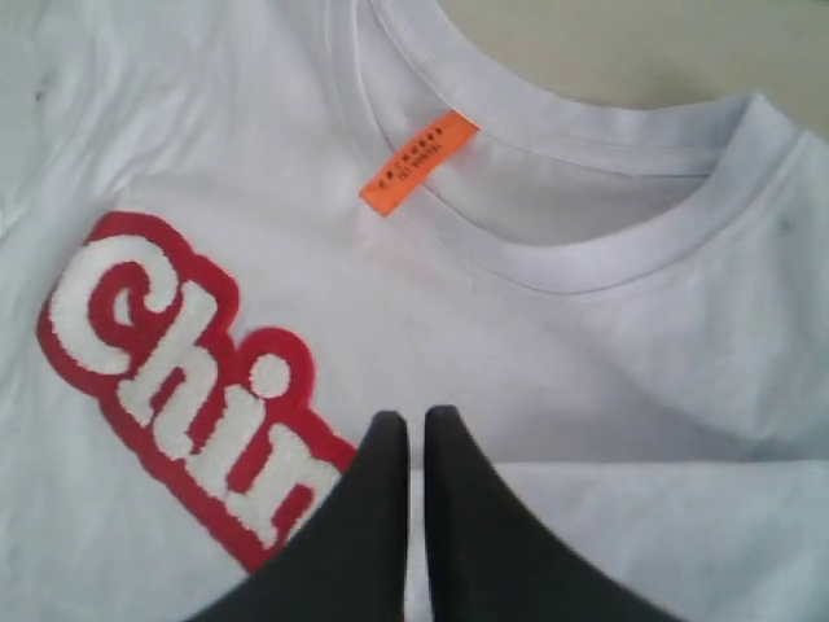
> With the origin at the tag at (417, 161) and x increasing to the right in the image, is the collar at (570, 259)'s x coordinate positive or negative?
A: positive B: negative
A
> Numbering them 1 and 2 from the left in this photo, which gets number 1, the collar at (570, 259) or the tag at (417, 161)?
A: the collar B: the tag
B
